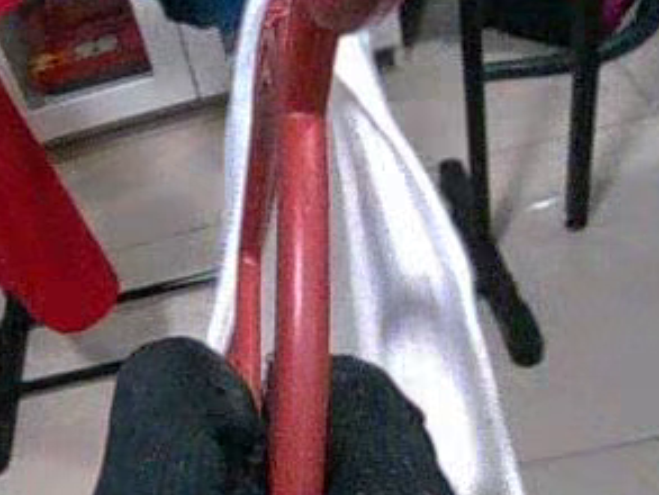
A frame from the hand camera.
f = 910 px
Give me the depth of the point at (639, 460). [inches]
Looks like 36.8 inches.
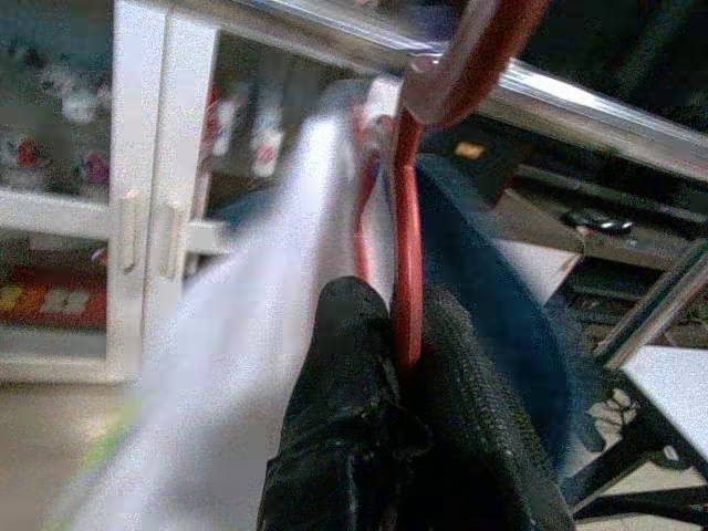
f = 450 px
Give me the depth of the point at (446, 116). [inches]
Looks like 2.4 inches.
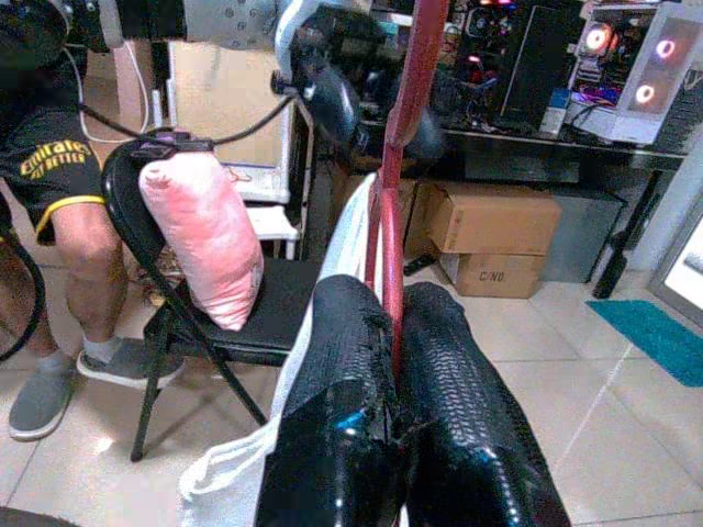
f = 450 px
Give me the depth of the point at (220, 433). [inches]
Looks like 42.4 inches.
